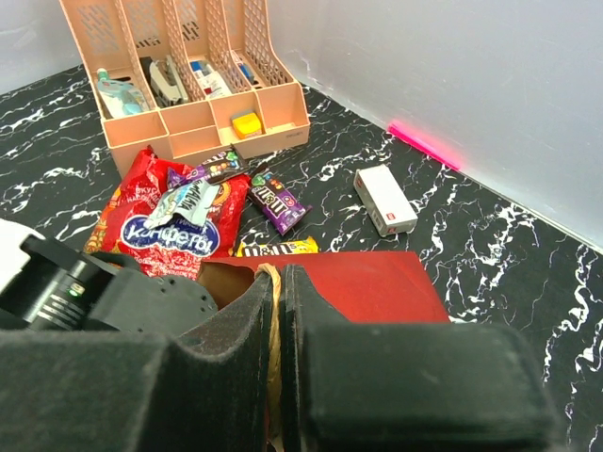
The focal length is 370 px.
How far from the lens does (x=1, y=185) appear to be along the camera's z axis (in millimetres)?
559

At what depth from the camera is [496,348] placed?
0.110ft

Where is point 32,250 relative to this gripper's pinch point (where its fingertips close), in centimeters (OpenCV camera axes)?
(-16.5, -0.3, 8.5)

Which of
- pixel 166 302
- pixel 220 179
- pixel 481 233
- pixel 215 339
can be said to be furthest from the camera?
pixel 481 233

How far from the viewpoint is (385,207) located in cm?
56.5

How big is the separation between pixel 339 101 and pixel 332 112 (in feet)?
0.140

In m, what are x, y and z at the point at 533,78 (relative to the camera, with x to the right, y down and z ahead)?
(0.346, -0.225, 0.546)

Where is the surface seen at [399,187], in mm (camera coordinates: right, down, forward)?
(169, -72, 641)

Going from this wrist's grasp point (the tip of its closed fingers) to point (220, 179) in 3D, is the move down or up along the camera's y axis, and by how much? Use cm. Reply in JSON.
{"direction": "up", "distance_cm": 8.6}

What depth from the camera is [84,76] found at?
2.424 ft

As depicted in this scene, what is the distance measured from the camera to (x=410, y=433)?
1.16 inches

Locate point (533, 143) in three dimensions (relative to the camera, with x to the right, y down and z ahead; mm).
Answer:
(376, -140, 595)

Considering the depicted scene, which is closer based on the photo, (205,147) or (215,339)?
(215,339)

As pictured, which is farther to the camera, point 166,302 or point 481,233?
point 481,233

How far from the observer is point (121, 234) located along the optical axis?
0.446 metres

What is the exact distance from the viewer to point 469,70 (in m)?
0.595

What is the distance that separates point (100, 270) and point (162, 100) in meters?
0.508

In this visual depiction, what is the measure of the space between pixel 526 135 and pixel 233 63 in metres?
0.520

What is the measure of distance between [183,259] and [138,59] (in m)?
0.377

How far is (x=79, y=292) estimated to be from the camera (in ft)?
0.802

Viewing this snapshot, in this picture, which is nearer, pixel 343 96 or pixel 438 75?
pixel 438 75

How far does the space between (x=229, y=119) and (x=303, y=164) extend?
150mm

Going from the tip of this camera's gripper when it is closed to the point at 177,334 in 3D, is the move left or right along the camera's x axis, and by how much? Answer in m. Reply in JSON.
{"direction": "left", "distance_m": 0.064}

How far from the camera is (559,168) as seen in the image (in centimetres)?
59.0

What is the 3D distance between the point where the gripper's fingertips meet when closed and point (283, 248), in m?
0.368

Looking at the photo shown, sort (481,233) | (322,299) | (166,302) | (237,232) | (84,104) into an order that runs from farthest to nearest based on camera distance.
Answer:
1. (84,104)
2. (481,233)
3. (237,232)
4. (166,302)
5. (322,299)

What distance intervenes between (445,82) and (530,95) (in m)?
0.134
